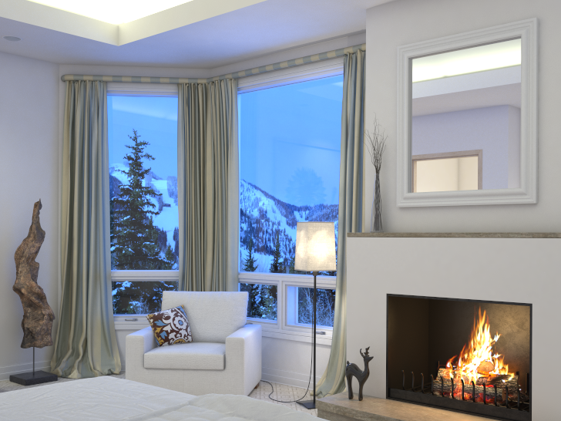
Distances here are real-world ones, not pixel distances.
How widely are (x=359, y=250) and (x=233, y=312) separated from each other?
49.4 inches

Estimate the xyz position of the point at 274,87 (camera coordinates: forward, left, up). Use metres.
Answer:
(5.37, 0.04, 0.96)

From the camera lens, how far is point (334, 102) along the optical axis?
4.95 m

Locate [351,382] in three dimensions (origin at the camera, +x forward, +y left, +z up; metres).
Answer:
(3.90, -0.41, -1.00)

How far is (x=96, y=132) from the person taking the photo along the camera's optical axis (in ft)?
18.5

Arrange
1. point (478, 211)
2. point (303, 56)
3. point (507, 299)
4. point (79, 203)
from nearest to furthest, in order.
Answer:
point (507, 299) → point (478, 211) → point (303, 56) → point (79, 203)

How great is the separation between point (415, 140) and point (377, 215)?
0.48 m

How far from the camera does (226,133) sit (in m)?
5.54

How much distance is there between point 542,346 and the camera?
10.7 feet

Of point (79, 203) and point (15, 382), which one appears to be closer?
point (15, 382)

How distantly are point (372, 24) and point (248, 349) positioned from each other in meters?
2.23

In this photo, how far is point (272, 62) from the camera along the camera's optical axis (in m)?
5.28

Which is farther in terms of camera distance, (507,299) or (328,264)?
(328,264)

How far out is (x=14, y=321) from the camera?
537 cm

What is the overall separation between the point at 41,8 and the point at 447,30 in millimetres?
2705

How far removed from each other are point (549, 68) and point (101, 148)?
11.7ft

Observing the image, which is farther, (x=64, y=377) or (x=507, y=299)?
(x=64, y=377)

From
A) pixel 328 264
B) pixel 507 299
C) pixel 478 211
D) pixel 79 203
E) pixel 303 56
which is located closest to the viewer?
pixel 507 299

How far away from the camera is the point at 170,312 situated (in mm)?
4816

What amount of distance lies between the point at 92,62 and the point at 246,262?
6.67 ft

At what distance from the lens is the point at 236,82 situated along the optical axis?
18.1 feet

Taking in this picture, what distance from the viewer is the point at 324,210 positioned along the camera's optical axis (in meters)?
4.98

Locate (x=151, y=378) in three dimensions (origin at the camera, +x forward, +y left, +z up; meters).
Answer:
(4.49, 0.85, -1.10)
